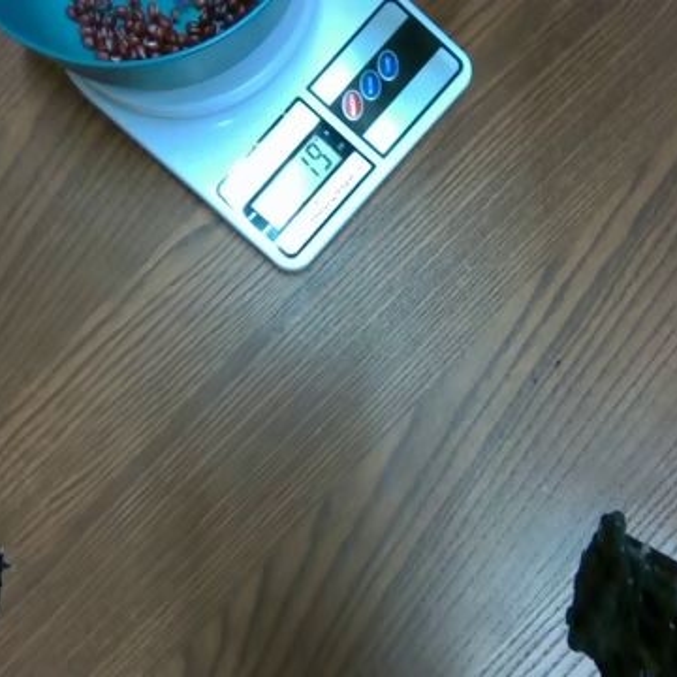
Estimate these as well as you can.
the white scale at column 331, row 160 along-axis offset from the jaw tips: 0.26 m
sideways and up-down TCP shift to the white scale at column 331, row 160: Right: 0.02 m, then up: 0.01 m
